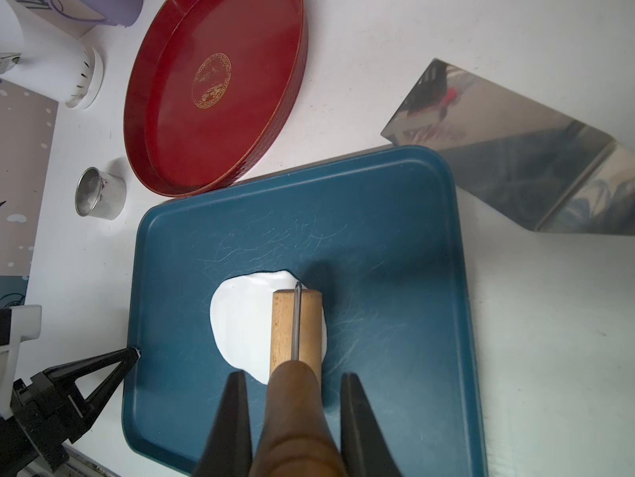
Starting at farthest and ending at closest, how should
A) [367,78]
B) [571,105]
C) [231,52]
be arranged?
[231,52], [367,78], [571,105]

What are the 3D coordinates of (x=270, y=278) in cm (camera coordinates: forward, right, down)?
(26.1, -4.5, 3.6)

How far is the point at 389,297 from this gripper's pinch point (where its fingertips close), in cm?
12.9

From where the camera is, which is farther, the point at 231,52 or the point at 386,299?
the point at 231,52

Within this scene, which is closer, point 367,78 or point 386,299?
point 386,299

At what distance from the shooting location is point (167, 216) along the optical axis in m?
0.35

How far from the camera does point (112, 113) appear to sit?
461 millimetres

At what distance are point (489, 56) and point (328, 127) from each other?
138mm

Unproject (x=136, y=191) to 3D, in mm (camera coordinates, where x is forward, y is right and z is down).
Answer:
(397, -271, -66)

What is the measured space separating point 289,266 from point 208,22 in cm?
34.5

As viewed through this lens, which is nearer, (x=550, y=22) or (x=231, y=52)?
(x=550, y=22)

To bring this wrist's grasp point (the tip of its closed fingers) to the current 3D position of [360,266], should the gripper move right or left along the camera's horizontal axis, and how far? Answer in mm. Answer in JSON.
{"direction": "right", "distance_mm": 36}

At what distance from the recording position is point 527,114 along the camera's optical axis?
0.19 metres

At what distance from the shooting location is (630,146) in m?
0.16

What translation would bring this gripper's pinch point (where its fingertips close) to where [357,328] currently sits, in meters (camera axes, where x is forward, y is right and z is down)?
(0.124, 0.033, 0.018)

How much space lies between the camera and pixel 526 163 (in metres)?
0.19

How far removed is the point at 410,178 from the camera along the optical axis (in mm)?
216

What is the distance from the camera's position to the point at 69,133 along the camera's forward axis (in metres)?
0.53

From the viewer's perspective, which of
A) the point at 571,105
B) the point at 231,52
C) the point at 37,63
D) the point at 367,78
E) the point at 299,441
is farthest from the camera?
the point at 37,63

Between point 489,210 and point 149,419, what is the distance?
0.41 m

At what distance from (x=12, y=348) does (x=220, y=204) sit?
0.729ft

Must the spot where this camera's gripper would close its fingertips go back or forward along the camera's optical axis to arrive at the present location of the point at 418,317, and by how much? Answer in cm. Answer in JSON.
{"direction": "forward", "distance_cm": 10.5}

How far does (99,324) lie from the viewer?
393mm

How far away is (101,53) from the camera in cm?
51.1

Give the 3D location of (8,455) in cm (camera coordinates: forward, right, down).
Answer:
(23.2, -26.8, 17.5)

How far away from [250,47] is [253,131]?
0.10 m

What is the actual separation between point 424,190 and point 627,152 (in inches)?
4.60
